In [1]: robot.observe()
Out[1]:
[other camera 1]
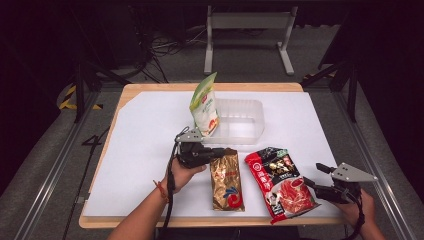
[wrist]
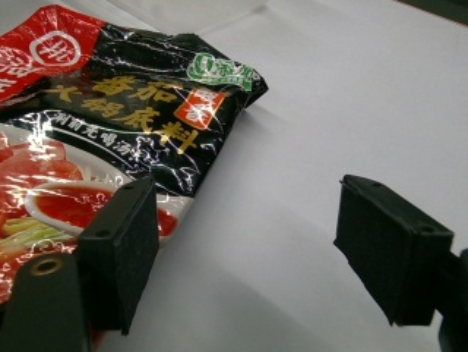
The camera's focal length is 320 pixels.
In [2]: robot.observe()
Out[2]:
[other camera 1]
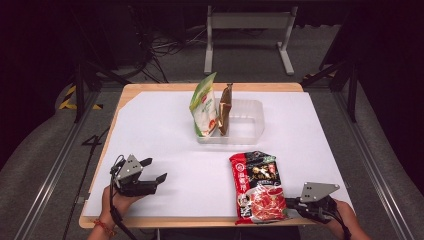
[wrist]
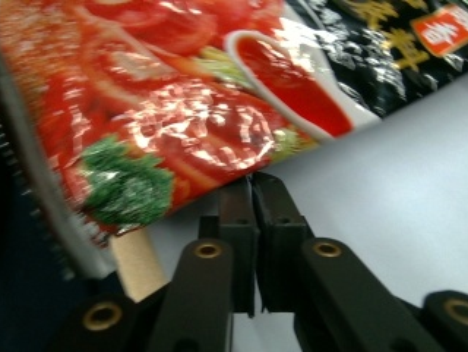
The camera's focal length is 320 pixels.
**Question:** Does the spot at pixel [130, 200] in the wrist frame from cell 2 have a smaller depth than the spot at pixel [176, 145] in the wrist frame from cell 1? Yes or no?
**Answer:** Yes

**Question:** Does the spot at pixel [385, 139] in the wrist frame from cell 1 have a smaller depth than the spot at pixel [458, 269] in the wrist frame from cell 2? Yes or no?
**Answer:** No

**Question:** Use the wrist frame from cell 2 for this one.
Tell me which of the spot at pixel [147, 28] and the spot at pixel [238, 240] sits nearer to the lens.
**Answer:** The spot at pixel [238, 240]

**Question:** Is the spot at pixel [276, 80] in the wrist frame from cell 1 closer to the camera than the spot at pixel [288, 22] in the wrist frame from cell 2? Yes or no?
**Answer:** No

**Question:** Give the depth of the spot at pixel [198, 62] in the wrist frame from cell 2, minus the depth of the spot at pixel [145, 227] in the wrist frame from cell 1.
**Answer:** 3.7 centimeters

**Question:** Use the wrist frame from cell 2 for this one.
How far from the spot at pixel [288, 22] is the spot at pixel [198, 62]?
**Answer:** 4.2 centimeters

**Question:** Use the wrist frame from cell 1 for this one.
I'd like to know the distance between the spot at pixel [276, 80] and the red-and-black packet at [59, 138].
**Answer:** 16.0 centimeters

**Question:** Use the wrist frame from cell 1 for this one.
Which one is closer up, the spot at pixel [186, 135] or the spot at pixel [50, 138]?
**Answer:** The spot at pixel [50, 138]

